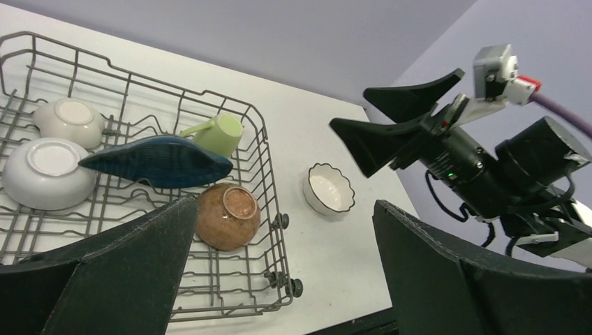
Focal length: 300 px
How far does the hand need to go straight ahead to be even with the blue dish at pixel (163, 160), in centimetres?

Still 23 centimetres.

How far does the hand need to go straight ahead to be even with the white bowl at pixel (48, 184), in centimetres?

Still 16 centimetres.

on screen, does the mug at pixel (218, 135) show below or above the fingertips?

In the photo, the mug at pixel (218, 135) is above the fingertips.

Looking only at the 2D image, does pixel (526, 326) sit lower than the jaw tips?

Yes.

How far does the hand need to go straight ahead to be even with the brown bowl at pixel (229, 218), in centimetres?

Still 18 centimetres.

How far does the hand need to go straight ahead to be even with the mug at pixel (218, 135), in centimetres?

Still 32 centimetres.

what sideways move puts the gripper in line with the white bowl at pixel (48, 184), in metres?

Maybe 0.33 metres to the left.

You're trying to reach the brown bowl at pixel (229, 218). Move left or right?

The brown bowl at pixel (229, 218)? left.

